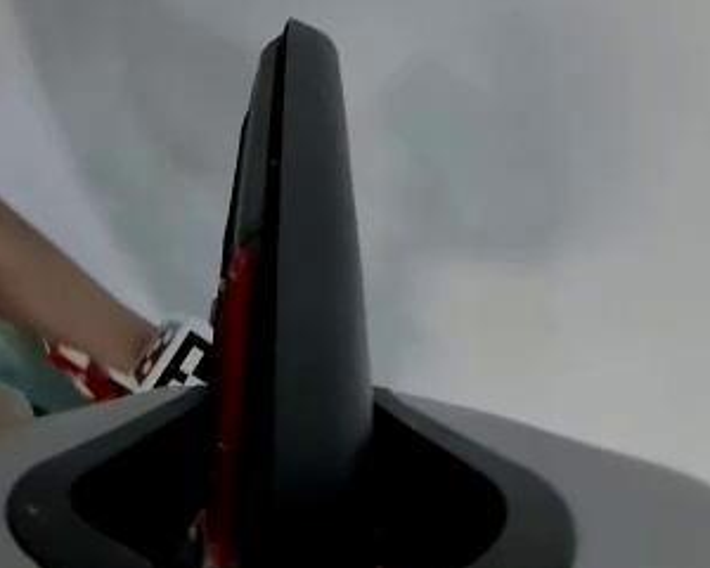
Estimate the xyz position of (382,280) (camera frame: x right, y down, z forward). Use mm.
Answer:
(33, -4, 435)

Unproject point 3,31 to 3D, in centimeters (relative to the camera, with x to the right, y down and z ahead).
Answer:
(-56.3, -38.9, 31.7)

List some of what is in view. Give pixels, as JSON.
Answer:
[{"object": "floor nozzle", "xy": [299, 237]}]

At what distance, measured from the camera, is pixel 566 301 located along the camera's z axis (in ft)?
1.210

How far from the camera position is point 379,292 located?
45.0 centimetres

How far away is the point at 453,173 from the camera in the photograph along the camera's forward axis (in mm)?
311

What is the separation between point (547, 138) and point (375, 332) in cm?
33.3

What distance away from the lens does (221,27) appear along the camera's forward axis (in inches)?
10.52

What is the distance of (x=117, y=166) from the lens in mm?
449

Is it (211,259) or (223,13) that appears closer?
(223,13)

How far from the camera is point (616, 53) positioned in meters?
0.200

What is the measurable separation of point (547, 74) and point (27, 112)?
765mm

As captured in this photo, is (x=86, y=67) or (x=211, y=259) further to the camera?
(x=211, y=259)

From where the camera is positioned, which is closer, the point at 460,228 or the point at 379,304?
the point at 460,228

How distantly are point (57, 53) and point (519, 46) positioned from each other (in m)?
0.569

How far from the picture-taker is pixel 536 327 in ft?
1.340

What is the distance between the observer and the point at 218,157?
0.382 metres

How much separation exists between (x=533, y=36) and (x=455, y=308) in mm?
296
